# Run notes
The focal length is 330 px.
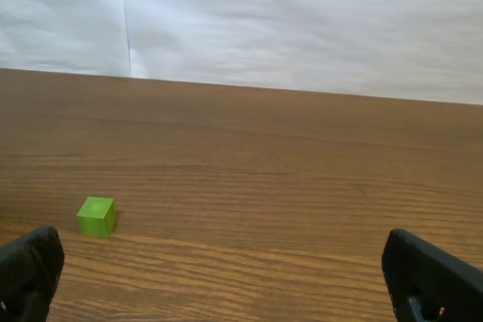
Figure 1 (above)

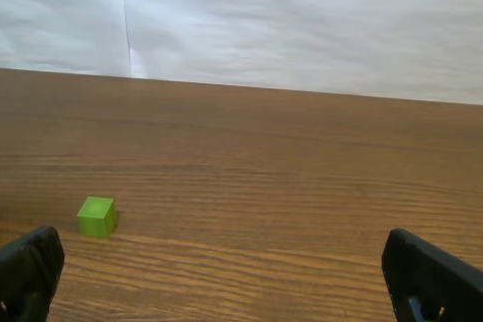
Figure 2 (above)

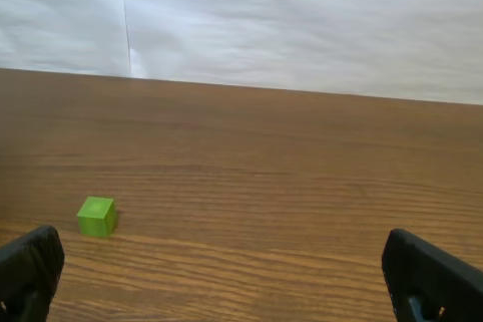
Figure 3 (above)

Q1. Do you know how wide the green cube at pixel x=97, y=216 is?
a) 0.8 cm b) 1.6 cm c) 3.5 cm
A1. c

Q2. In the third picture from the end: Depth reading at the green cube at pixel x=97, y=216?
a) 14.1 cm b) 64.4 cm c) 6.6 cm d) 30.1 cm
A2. d

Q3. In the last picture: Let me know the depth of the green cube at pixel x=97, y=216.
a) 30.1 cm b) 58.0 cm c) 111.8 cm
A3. a

